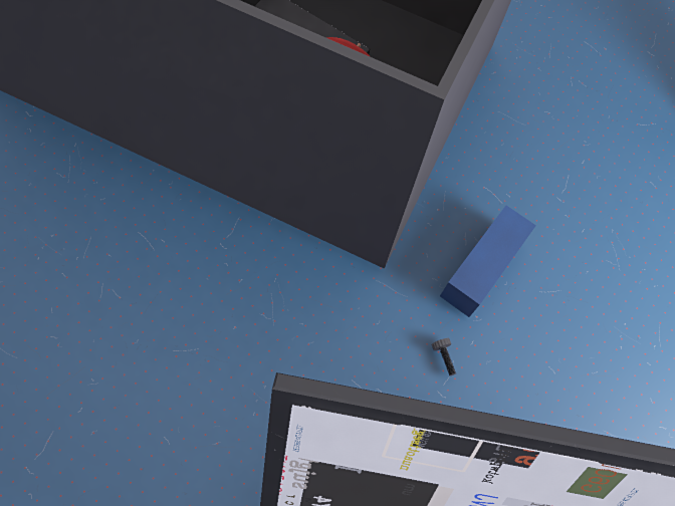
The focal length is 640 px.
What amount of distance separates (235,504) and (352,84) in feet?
0.943

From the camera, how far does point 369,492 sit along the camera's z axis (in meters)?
0.307

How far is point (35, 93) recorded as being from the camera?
1.729 ft

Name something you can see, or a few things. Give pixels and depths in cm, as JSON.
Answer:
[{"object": "block", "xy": [487, 261], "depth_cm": 48.7}, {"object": "bolt", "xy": [445, 354], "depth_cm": 47.8}]

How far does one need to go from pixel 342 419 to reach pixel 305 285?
0.244 metres

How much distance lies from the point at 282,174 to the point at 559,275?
0.242 m

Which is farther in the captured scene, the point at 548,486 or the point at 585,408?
the point at 585,408

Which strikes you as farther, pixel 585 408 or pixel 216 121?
pixel 585 408

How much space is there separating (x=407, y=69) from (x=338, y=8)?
0.093m

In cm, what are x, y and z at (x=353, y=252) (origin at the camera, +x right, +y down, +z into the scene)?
(1.2, 0.0, 51.3)

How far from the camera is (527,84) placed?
59.7cm

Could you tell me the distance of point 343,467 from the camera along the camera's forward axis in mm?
293

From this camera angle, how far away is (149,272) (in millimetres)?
499

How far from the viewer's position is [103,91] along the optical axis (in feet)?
1.539

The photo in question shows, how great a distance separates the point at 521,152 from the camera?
0.566 metres

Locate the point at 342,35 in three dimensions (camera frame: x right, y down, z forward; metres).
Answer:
(0.004, -0.194, 0.573)

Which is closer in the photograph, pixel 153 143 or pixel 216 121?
pixel 216 121

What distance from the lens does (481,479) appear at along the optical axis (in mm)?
283
